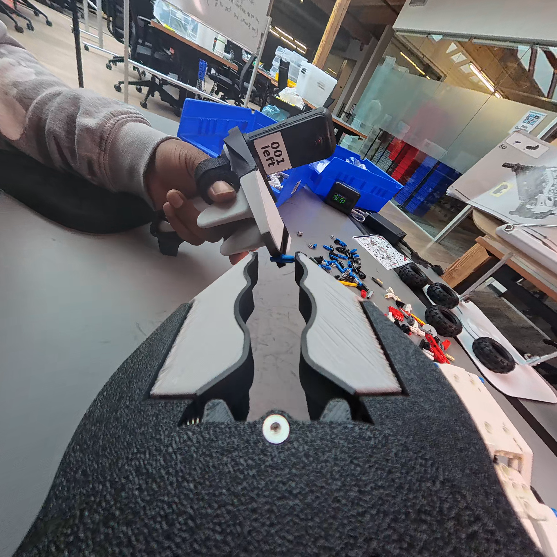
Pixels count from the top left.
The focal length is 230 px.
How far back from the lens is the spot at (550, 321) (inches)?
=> I'd say 49.9 inches.
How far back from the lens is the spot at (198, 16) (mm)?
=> Close to 1694 millimeters.
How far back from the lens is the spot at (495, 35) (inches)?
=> The spot at (495, 35) sits about 125.8 inches away.
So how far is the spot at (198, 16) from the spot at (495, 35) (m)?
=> Just about 4.102 meters.
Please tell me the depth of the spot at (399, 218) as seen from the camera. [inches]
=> Roughly 155.6 inches from the viewpoint.
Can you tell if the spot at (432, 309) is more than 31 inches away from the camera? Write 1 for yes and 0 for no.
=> 0
